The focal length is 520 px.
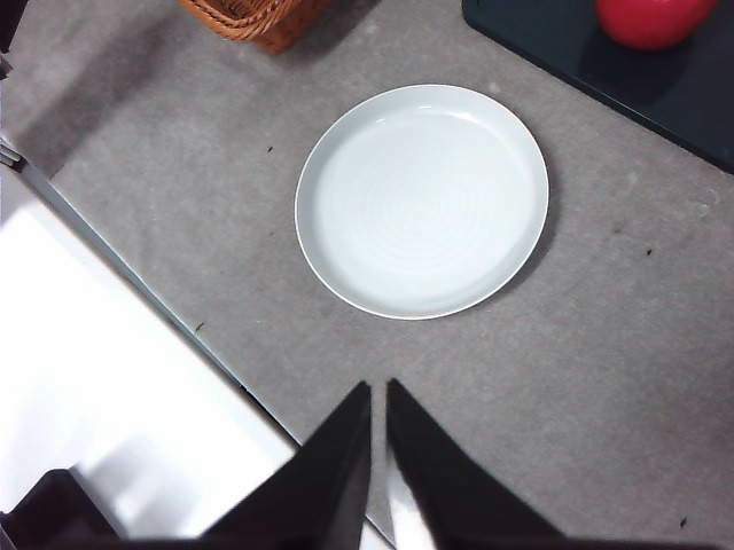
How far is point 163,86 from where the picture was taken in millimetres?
487

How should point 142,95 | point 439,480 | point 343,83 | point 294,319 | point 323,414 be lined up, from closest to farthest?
1. point 439,480
2. point 323,414
3. point 294,319
4. point 343,83
5. point 142,95

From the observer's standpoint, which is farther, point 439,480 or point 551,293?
point 551,293

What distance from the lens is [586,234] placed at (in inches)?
14.27

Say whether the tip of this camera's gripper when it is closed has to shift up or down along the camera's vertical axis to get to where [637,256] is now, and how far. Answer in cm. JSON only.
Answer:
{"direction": "up", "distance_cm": 4.1}

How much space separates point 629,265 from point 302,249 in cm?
23.0

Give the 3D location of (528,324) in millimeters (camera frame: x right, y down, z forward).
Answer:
(104, 35, 354)

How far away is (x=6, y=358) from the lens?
1.433ft

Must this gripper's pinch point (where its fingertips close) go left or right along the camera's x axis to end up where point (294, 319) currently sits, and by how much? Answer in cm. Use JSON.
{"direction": "left", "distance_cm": 6.3}

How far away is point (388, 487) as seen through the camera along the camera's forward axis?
343 mm

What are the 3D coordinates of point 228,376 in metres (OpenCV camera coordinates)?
(-0.112, 0.079, 0.394)

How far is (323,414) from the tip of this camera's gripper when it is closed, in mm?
257

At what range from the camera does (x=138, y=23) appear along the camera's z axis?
1.700ft

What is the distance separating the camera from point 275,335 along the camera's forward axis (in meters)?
0.392

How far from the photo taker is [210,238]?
0.428 metres

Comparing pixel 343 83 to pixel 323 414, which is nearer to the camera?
pixel 323 414

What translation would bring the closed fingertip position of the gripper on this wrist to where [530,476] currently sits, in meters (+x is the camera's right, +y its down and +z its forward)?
(0.096, 0.098, 0.205)

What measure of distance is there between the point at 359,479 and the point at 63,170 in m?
0.501

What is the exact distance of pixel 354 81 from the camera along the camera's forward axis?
0.441m

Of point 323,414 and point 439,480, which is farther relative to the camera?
point 323,414

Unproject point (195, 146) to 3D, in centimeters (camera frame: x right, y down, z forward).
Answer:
(-16.0, -11.3, 45.9)

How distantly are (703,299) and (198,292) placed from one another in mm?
362

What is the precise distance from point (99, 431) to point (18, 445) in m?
0.074

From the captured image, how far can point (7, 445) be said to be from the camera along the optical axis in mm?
413

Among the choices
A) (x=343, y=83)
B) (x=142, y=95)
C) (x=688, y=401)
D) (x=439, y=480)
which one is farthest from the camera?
(x=142, y=95)

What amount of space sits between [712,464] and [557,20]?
33.5 cm

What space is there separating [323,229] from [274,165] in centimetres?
8.0
